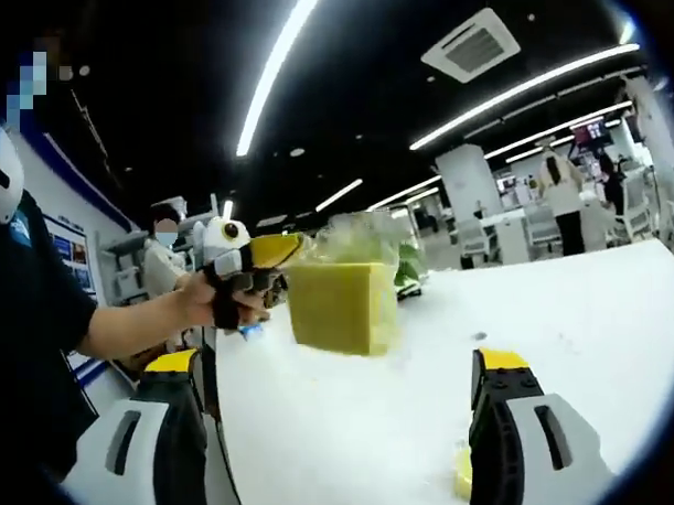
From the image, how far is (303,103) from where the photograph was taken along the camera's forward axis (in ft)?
7.45

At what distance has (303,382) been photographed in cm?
54.8

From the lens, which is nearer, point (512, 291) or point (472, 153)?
point (512, 291)

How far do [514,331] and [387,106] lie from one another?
3.11 m

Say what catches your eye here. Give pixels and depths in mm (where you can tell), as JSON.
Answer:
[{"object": "potted plant", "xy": [407, 272], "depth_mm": 838}, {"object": "clear plastic bag", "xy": [362, 236]}, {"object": "yellow silicone block", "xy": [340, 308], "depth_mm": 146}, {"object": "white table", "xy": [577, 311]}]

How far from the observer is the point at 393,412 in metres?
0.34

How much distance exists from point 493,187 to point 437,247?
1982 millimetres

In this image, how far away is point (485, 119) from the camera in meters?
3.48

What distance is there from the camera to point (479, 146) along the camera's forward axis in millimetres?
4430

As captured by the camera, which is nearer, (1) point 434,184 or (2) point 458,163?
(2) point 458,163

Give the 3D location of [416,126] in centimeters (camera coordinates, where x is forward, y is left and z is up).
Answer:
(327.8, -130.5, 207.4)

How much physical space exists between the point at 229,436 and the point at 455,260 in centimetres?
490.4

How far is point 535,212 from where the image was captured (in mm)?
2092

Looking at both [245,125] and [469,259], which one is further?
[469,259]

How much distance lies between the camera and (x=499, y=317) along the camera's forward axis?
0.50 m

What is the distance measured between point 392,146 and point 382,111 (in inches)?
45.17

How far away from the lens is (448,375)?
384 millimetres

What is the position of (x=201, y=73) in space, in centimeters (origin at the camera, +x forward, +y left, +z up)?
(131.3, 117.8, 156.1)
